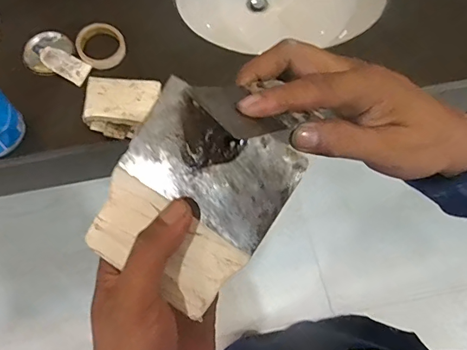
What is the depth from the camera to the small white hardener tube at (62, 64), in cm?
79.5
